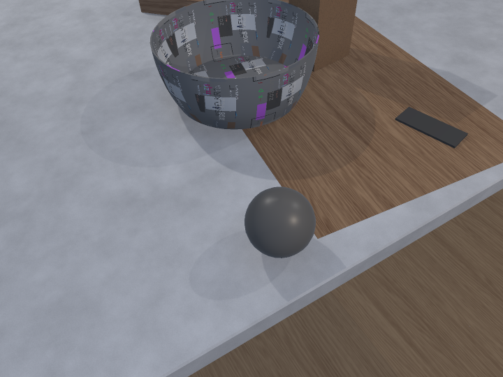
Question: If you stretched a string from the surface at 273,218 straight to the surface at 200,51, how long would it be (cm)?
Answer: approximately 38 cm

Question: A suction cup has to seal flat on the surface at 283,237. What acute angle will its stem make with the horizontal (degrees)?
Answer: approximately 28 deg

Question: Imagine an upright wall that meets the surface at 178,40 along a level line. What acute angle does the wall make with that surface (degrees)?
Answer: approximately 11 deg

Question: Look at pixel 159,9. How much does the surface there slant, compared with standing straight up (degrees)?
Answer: approximately 0 deg

